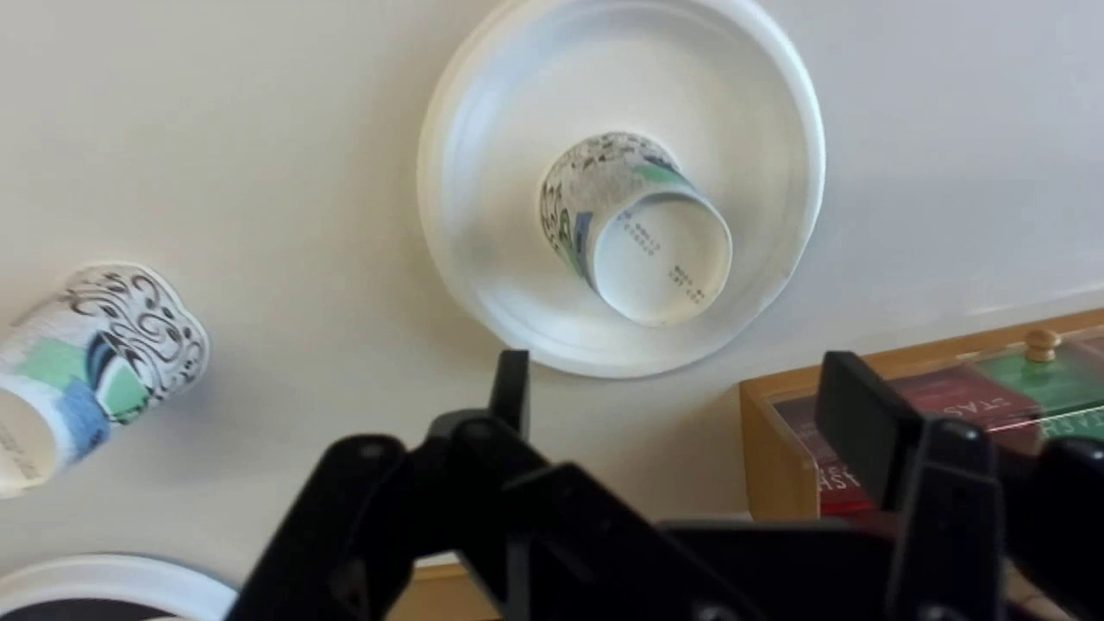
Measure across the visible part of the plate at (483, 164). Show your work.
Actual size ≈ 22.5 cm
Opposite edges: (417, 189), (823, 189)
Apparent size = 823 − 417 = 406 px
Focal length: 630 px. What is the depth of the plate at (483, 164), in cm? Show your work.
Distance from the camera = focal length × actual size / apparent size = 630 × 22.5 / 406 = 34.9 cm
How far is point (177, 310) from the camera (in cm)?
35.8
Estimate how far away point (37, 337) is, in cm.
27.8
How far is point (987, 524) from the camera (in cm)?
8.7
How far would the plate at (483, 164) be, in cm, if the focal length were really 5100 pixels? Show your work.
Distance from the camera = focal length × actual size / apparent size = 5100 × 22.5 / 406 = 282.6 cm
